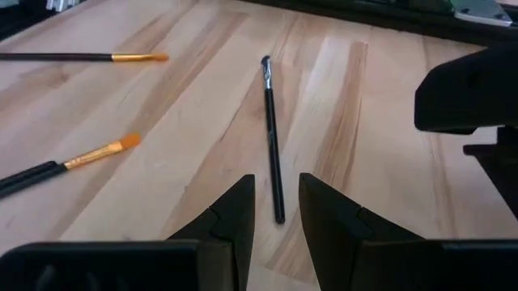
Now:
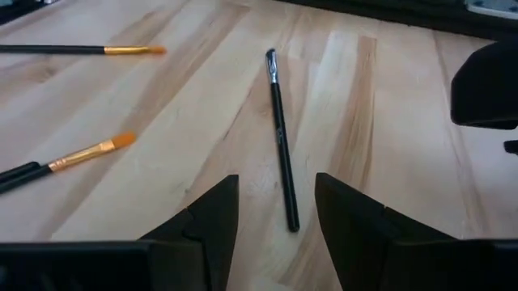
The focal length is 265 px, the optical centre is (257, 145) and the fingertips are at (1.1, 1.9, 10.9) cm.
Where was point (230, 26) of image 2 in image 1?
[228, 33]
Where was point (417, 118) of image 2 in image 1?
[399, 121]
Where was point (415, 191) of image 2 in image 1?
[392, 188]
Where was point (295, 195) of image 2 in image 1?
[282, 191]
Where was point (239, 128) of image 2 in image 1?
[235, 131]
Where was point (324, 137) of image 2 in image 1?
[312, 139]
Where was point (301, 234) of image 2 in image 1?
[286, 226]
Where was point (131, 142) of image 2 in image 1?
[137, 143]
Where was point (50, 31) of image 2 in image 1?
[63, 39]
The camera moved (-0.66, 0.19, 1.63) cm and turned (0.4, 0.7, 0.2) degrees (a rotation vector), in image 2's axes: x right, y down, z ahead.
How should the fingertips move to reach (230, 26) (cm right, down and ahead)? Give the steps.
In image 1: (228, 33)
Lens distortion: small
Without the rotation = (228, 33) rotated by (-0.4, -0.7, -0.2) degrees = (224, 35)
Parallax in y = 35 - 26 = 9 px, too small to triangulate
Depth ≈ 25.4 cm
Right of the camera = (x - centre x) · depth / focal length = (230 - 257) · 25.4 / 265 = -2.6 cm
Down from the camera = (y - centre y) · depth / focal length = (26 - 145) · 25.4 / 265 = -11.4 cm
From the fingertips = (right, down, depth) - fingertips = (-2.6, -11.4, 25.4) - (1.1, 1.9, 10.9) = (-3.7, -13.3, 14.5) cm
Between the fingers? no
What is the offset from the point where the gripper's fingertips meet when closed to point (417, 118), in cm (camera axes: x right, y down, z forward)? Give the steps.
In image 1: (399, 121)
Lens distortion: small
Without the rotation = (399, 121) rotated by (-0.4, -0.7, -0.2) degrees = (395, 123)
Parallax in x = 395 - 417 = -22 px
Pixels from centre = 395 - 257 = 138 px
Depth = (focal length · move right - pixels from centre · move ahead) / parallax = (265 · (-0.66) - 138 · 1.63) / (-22) = (-174.9 - 224.94) / (-22) = -399.84 / (-22) = 18.2 cm
Right of the camera = (x - centre x) · depth / focal length = (417 - 257) · 18.2 / 265 = 11.0 cm
Down from the camera = (y - centre y) · depth / focal length = (118 - 145) · 18.2 / 265 = -1.9 cm
From the fingertips = (right, down, depth) - fingertips = (11.0, -1.9, 18.2) - (1.1, 1.9, 10.9) = (9.9, -3.8, 7.3) cm
Between the fingers? no
